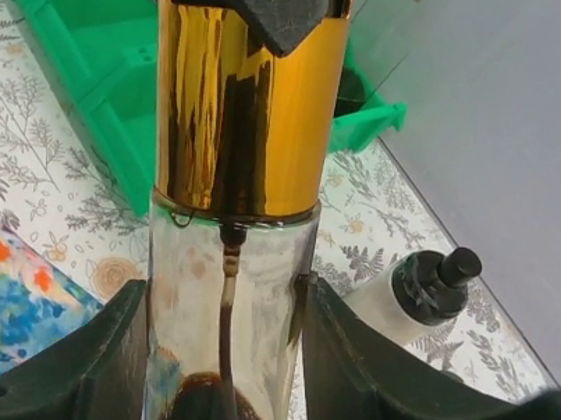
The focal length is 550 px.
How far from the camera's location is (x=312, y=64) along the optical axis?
0.371ft

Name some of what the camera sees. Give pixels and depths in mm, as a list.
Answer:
- gold-topped bottle [240, 105]: 110 mm

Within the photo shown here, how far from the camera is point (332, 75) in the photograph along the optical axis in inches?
4.72

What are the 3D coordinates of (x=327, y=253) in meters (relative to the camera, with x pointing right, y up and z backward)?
(0.046, -0.043, -0.547)

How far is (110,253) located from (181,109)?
355mm

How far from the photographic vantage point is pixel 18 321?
1.218 ft

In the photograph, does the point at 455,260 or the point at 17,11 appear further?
the point at 17,11

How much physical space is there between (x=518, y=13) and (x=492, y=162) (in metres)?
0.15

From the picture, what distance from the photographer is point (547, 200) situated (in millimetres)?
571

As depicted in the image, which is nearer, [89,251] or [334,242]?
[89,251]

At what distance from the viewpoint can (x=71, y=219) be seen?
1.449ft

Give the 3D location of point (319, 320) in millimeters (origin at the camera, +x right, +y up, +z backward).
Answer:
(8, -22, -111)

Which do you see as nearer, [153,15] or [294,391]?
[294,391]

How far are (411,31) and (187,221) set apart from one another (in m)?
0.48

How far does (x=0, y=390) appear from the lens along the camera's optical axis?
6.9cm

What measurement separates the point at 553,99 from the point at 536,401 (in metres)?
0.57

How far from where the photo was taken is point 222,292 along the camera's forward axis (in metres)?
0.12

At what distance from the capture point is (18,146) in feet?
1.49
